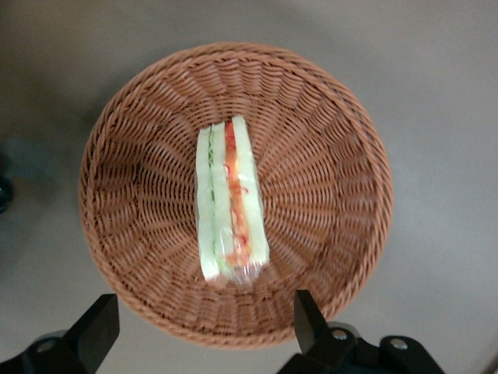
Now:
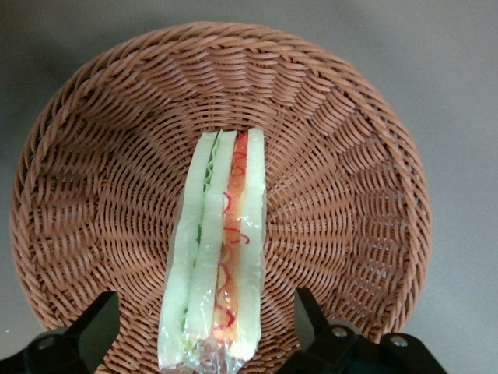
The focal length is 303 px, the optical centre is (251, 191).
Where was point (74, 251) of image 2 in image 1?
[129, 242]
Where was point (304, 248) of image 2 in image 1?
[299, 197]
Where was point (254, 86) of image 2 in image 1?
[228, 86]
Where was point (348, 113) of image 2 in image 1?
[300, 86]
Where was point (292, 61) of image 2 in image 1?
[248, 61]
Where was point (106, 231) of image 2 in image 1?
[148, 223]
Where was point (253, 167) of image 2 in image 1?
[240, 142]
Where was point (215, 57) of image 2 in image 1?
[194, 73]
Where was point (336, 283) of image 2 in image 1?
[333, 220]
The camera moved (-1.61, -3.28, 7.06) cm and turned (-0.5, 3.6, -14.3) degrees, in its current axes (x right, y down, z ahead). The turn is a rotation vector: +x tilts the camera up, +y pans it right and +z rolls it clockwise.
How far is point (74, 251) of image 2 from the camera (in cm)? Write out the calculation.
Same point in image 1: (129, 242)
Lens distortion: small
Corrected for the turn = (129, 242) rotated by (0.5, -3.6, 14.3) degrees = (98, 206)
Shift in y = 206 − 251 = -45 px
Pixels from centre = 206 − 191 = 15 px
Depth = (focal length × move down − pixels from centre × move ahead) / shift = (303 × (-3.28) − 15 × 7.06) / (-45) = (-993.84 − 105.9) / (-45) = -1099.74 / (-45) = 24.4 cm
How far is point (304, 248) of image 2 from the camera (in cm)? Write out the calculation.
Same point in image 1: (299, 197)
Lens distortion: small
Corrected for the turn = (299, 197) rotated by (0.5, -3.6, 14.3) degrees = (277, 204)
Shift in y = 204 − 248 = -44 px
Pixels from centre = 204 − 191 = 13 px
Depth = (focal length × move down − pixels from centre × move ahead) / shift = (303 × (-3.28) − 13 × 7.06) / (-44) = (-993.84 − 91.78) / (-44) = -1085.62 / (-44) = 24.7 cm
